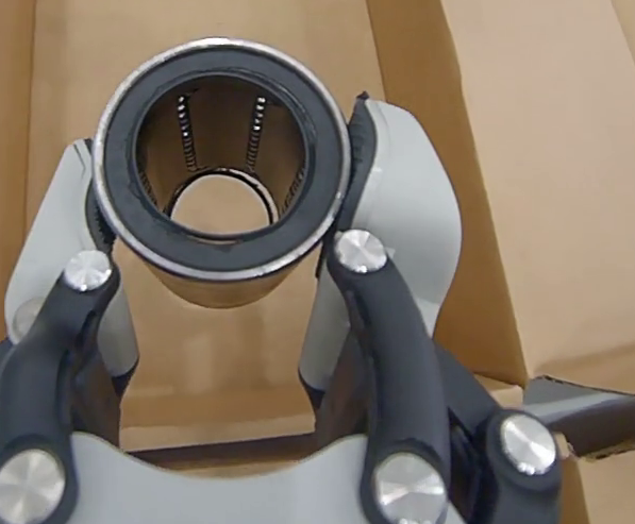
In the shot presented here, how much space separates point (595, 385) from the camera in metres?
0.22

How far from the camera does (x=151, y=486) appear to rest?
0.06 m

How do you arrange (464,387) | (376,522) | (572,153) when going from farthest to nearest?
(572,153), (464,387), (376,522)

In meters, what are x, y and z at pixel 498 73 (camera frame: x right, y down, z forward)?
(0.087, -0.089, 0.242)

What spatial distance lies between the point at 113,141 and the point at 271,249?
0.04m

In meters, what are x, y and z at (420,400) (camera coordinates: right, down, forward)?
(0.013, 0.018, 0.076)

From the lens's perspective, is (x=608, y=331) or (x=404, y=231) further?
(x=608, y=331)

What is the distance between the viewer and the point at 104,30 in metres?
0.26

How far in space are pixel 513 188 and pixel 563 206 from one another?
3.6 centimetres

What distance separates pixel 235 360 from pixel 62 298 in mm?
182

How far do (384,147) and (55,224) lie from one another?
0.221 ft

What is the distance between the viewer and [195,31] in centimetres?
27.1

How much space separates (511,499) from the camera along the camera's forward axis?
0.248ft

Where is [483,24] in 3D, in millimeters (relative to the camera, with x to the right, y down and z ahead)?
(83, -116, 244)

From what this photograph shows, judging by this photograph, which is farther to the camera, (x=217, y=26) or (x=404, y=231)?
(x=217, y=26)

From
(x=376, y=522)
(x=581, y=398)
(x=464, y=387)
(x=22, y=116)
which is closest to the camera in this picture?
(x=376, y=522)

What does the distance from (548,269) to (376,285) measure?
17.0 cm

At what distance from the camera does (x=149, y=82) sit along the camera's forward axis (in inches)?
3.90

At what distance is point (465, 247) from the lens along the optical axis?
242 mm

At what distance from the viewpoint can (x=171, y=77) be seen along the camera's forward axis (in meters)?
0.10

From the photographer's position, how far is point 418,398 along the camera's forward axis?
0.08 metres

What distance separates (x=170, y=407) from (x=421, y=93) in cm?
19.2
